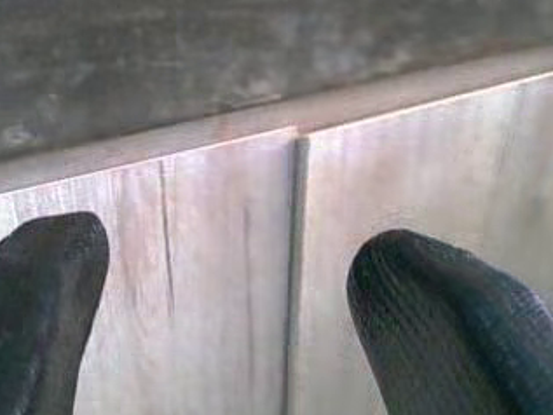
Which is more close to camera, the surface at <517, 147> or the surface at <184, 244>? surface at <184, 244>
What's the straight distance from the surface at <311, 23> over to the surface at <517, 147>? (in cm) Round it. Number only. 18
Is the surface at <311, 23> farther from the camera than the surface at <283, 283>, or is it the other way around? surface at <283, 283>
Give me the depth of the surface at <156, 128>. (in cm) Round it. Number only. 32
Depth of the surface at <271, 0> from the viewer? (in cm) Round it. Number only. 32
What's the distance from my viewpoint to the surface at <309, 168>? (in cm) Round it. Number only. 37
